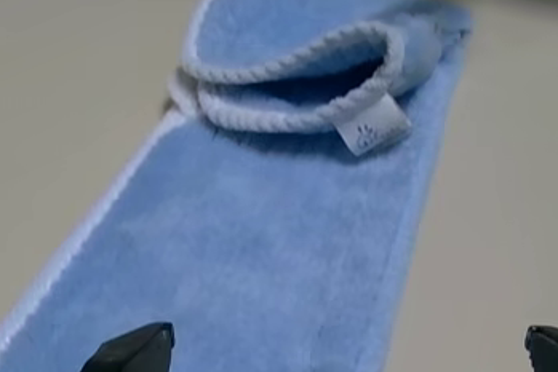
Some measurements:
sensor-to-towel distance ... 24.2 cm
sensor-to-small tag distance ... 26.6 cm
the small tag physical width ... 1.8 cm
